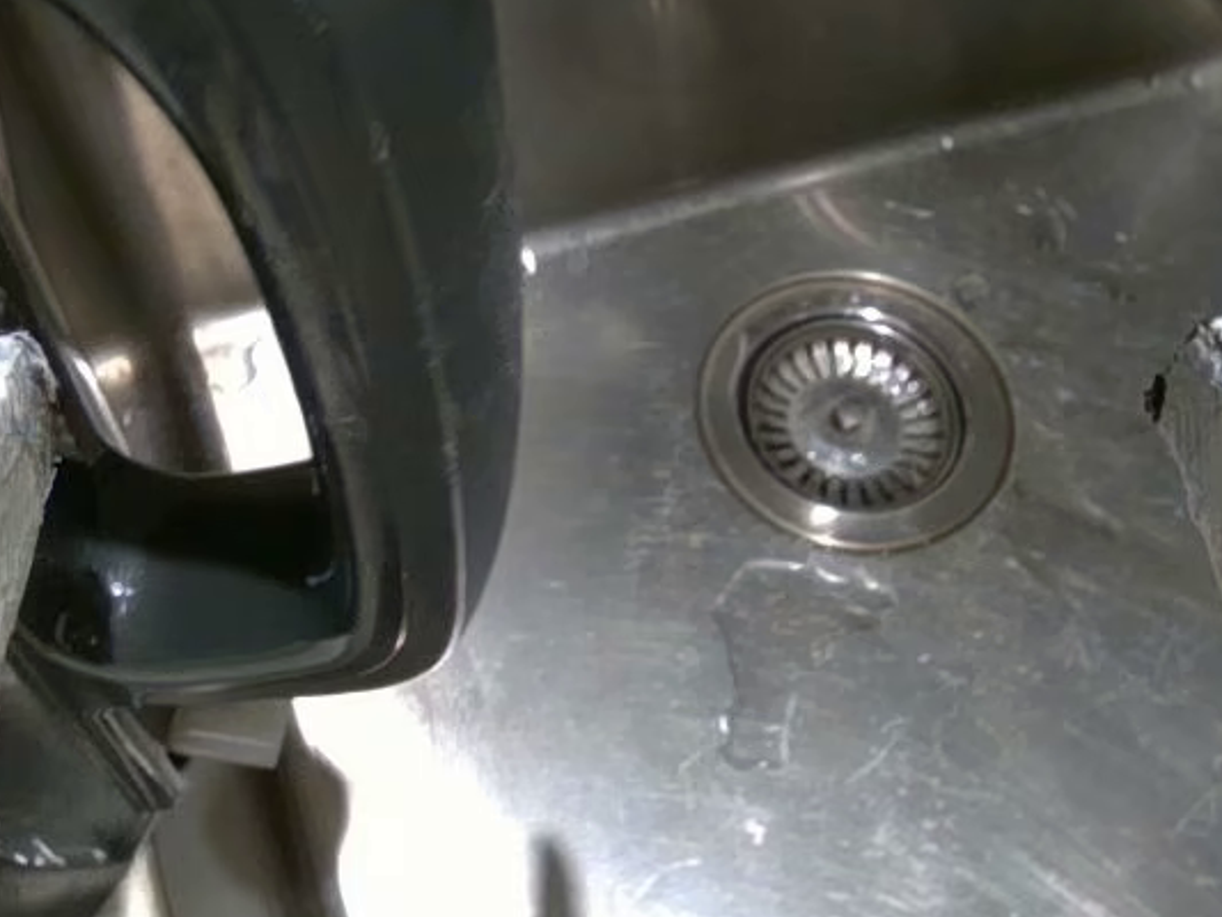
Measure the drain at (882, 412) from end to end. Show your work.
True size: about 11.7 cm
Edge pixels: (700, 412), (1007, 412)
Size in the image = 1007 - 700 = 307 px
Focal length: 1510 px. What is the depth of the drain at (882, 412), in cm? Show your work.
Distance = focal length * true size / size in the image = 1510 * 11.7 / 307 = 57.5 cm
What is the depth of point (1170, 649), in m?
0.523
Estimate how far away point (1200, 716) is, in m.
0.511
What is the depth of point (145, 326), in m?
0.534
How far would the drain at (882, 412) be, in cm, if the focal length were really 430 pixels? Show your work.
Distance = focal length * true size / size in the image = 430 * 11.7 / 307 = 16.4 cm
